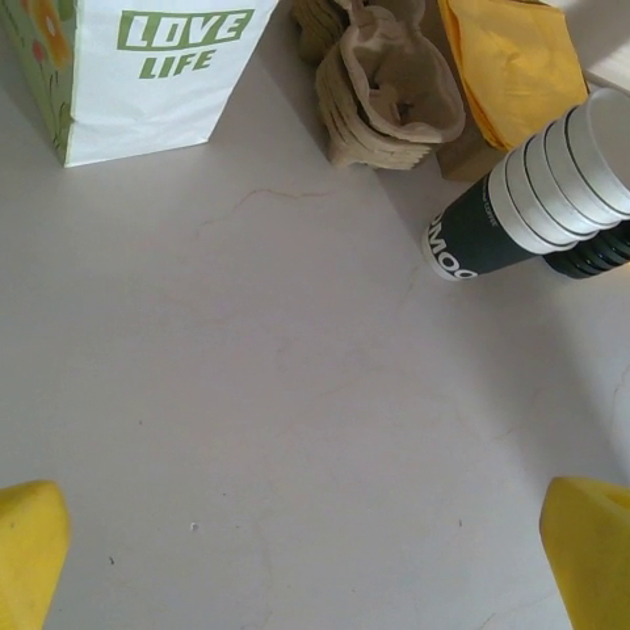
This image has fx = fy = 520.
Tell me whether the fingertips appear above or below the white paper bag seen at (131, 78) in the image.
Below.
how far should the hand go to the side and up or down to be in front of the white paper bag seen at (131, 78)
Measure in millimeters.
93 mm left, 67 mm up.
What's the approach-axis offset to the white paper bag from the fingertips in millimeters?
240 mm.
